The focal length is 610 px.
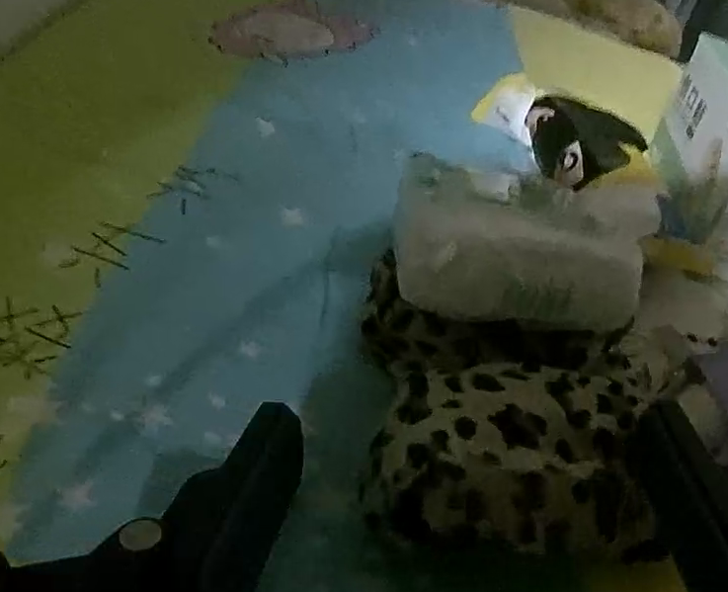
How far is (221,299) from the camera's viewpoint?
160 mm

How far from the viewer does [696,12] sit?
1.802 metres

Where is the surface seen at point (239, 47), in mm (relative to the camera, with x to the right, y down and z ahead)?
(-61, -112, 260)

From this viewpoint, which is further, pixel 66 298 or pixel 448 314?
pixel 66 298

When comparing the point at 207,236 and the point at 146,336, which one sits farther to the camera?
the point at 207,236

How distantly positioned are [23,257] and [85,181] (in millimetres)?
37

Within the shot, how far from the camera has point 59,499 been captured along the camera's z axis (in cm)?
11.6

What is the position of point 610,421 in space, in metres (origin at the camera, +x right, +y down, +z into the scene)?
(0.046, 0.025, 0.107)

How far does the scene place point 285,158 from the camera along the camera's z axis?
8.16 inches

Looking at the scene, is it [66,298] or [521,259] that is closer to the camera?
[521,259]

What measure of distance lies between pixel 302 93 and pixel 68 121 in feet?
0.317

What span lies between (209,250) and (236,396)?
50 millimetres

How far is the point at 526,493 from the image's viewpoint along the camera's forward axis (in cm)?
9.8

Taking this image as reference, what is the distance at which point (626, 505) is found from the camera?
0.332ft

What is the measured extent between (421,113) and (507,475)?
7.11 inches

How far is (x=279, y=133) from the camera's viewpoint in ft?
0.711

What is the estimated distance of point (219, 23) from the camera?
27.7cm
